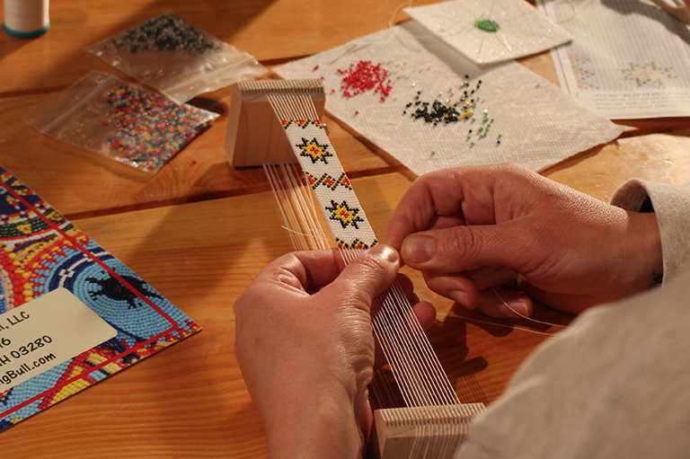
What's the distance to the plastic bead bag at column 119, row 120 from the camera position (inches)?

18 in.

